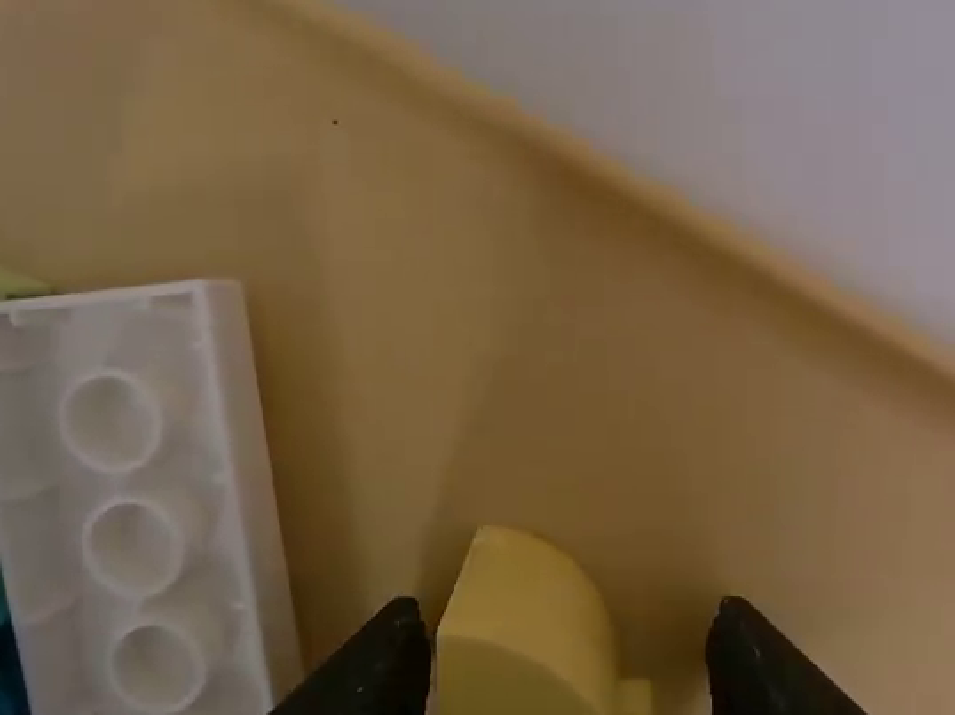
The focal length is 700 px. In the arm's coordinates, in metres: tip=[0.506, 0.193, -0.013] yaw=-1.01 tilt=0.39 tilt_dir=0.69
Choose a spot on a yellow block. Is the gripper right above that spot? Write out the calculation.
Yellow block: pixel (533, 664)
Going straight down, the gripper lands at: (565, 637)
Gap right in the image: about -0.002 m
Gap up in the image: about 0.007 m, ignoring height (the point only appears below the landing spot because of the viewpoint)
Image right, in the arm's axes = (cos(yaw), sin(yaw)) = (cos(-1.01), sin(-1.01)) = (0.532, -0.847)
Image up, in the arm's axes = (-sin(yaw), cos(yaw)) = (0.847, 0.532)
Move = gap right * image right + gap up * image up = -0.002 * (0.532, -0.847) + 0.007 * (0.847, 0.532) = (0.005, 0.005) m
Goal = tip + move = (0.506, 0.193) + (0.005, 0.005) = (0.511, 0.198) m
Length of the move = sqrt(0.005^2 + 0.005^2) = 0.007 m
Lined up (within 0.02 m)? 0.007 < 0.02, so yes
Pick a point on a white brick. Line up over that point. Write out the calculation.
White brick: pixel (245, 487)
Going straight down, the gripper lands at: (565, 637)
Gap right in the image: about -0.039 m
Gap up in the image: about 0.023 m
Image right, in the arm's axes = (cos(yaw), sin(yaw)) = (cos(-1.01), sin(-1.01)) = (0.532, -0.847)
Image up, in the arm's axes = (-sin(yaw), cos(yaw)) = (0.847, 0.532)
Move = gap right * image right + gap up * image up = -0.039 * (0.532, -0.847) + 0.023 * (0.847, 0.532) = (-0.001, 0.045) m
Goal = tip + move = (0.506, 0.193) + (-0.001, 0.045) = (0.505, 0.238) m
Length of the move = sqrt((-0.001)^2 + 0.045^2) = 0.045 m
Lined up before the move (within 0.02 m)? 0.045 >= 0.02, so no
